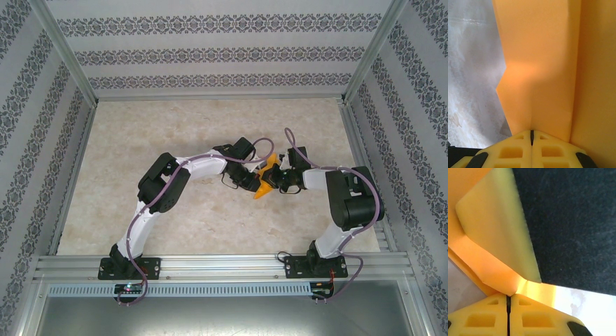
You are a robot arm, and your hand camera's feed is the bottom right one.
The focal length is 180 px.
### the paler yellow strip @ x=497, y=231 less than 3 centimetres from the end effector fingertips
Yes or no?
No.

